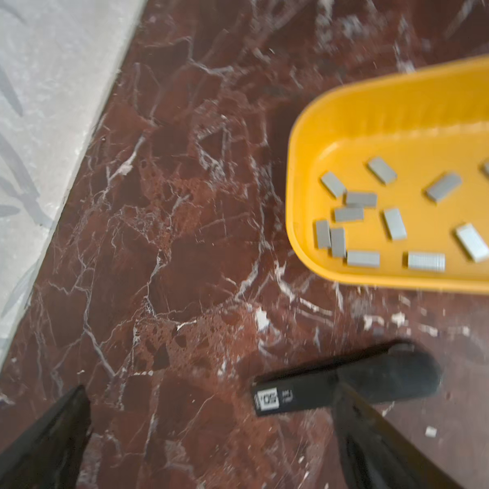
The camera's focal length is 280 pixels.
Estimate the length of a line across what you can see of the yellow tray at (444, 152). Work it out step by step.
Actual span ~ 16.5 cm
Edge pixels: (444, 65), (444, 289)
Apparent span = 289 - 65 = 224 px
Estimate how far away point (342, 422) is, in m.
0.087
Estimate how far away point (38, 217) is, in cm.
47.0
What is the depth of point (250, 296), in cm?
30.3
